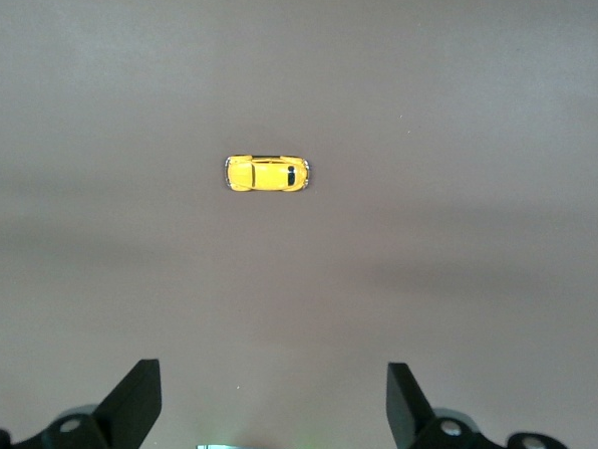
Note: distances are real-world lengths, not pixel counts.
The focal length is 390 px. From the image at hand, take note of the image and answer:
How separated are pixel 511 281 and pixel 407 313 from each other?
160 mm

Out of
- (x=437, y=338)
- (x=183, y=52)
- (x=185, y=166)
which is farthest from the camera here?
(x=437, y=338)

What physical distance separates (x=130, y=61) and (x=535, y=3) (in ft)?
1.672

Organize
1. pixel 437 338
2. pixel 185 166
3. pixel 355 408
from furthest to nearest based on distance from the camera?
pixel 355 408 > pixel 437 338 > pixel 185 166

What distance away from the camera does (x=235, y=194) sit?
21.51 inches

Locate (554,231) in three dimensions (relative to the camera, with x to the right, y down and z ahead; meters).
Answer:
(0.367, 0.010, 0.550)

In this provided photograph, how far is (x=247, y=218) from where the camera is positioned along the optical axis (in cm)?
55.6

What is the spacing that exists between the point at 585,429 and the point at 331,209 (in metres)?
0.580

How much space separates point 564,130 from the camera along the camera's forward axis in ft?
1.679

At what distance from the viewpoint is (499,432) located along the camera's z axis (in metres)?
0.648

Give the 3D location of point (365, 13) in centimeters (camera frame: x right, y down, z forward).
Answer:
(8.2, -26.0, 47.9)

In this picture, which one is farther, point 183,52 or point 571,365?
point 571,365

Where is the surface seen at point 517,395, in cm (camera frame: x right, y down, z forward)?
(36.0, 28.2, 62.8)

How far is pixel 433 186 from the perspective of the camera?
537 mm

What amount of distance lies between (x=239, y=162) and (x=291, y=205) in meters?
0.094

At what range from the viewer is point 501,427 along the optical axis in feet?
2.120

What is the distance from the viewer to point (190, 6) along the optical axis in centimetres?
48.1

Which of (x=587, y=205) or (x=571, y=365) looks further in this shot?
(x=571, y=365)

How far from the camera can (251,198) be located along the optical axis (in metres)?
0.548

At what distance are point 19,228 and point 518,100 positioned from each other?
717 mm

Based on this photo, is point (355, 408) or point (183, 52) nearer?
point (183, 52)

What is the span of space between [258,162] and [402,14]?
0.256 metres

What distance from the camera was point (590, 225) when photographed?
54.7 cm
